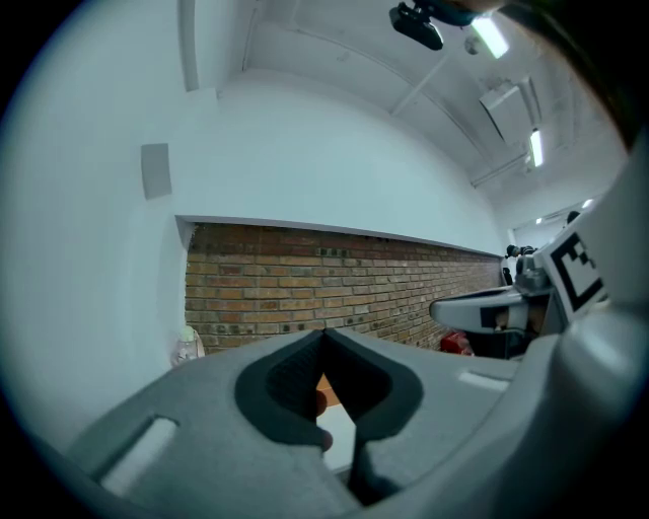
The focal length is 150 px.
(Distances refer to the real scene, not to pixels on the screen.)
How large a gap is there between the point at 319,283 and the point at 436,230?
1.12 metres

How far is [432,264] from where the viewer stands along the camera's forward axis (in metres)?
1.27

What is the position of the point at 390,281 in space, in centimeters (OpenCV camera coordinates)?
(48.0, 18.1, 103.1)

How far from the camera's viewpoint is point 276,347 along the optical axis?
76 millimetres

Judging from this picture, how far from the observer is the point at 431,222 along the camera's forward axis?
114.5cm

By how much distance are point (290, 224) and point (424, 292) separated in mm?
1201

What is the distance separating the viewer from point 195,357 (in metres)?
0.45

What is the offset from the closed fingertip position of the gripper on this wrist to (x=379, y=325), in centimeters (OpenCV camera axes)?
(36.3, 40.9, 81.6)

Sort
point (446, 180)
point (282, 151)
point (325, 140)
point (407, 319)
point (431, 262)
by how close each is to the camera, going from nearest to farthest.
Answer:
point (282, 151) < point (325, 140) < point (407, 319) < point (431, 262) < point (446, 180)

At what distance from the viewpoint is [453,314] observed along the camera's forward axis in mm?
121

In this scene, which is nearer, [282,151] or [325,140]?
[282,151]

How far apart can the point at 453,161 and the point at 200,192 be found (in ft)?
11.54

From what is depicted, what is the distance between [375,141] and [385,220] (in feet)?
2.54

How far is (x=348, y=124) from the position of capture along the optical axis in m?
1.02

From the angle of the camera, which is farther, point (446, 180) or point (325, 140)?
point (446, 180)

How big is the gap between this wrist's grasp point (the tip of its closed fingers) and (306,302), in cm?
71.8

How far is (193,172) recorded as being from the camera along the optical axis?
54.1 cm

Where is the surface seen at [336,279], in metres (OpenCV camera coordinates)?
(0.074, 0.136, 0.881)

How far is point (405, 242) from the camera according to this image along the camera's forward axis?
1.17 metres

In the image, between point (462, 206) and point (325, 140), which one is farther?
point (462, 206)

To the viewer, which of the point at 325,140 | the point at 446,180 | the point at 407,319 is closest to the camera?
the point at 325,140

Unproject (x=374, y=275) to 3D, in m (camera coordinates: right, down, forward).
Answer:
(0.342, 0.129, 0.989)

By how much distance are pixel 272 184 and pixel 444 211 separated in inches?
63.73

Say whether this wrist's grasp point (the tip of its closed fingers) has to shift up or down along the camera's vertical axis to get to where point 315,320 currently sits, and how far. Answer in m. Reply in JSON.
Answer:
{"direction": "down", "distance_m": 0.298}

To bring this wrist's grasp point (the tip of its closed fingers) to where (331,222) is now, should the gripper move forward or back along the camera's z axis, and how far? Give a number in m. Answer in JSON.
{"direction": "forward", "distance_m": 0.654}

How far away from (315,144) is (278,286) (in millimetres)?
875

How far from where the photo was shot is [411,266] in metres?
1.15
